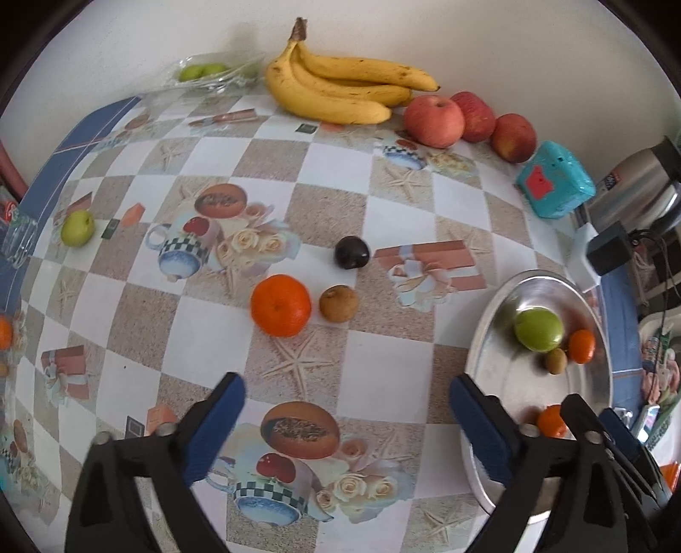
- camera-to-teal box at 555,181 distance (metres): 0.214
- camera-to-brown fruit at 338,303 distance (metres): 0.168
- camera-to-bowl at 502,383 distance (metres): 0.186
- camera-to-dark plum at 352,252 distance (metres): 0.184
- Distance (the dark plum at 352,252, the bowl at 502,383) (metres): 0.166
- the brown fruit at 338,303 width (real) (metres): 0.026
